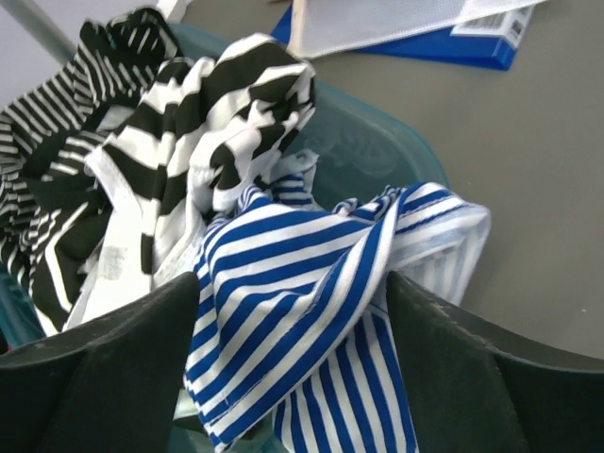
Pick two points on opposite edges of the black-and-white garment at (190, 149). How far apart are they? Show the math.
True size ≈ 16.1 cm
Edges: (99, 259), (278, 44)
Size in the image = √((278 − 99)² + (259 − 44)²) = 280 px
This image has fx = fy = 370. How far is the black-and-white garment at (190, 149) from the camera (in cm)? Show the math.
Distance = focal length × true size / size in the image = 370 × 16.1 / 280 = 21.3 cm
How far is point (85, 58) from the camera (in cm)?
32.3
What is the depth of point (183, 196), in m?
0.19
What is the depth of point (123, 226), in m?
0.21
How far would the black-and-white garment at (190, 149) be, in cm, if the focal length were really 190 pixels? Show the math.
Distance = focal length × true size / size in the image = 190 × 16.1 / 280 = 10.9 cm
